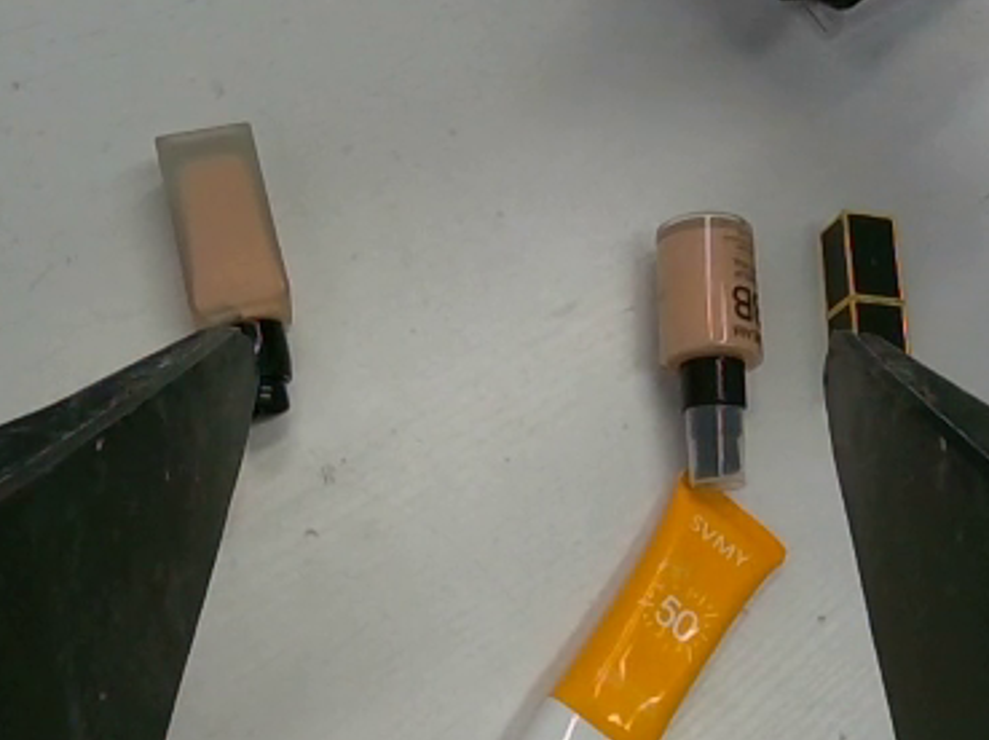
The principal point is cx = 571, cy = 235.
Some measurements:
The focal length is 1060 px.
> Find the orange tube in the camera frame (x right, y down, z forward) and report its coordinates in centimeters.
(2.8, 12.8, 33.0)
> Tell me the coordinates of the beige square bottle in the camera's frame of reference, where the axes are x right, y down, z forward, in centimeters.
(-11.3, -0.4, 34.1)
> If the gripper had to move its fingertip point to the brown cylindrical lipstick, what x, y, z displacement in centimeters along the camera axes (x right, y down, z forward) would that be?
(5.2, 0.3, 21.9)
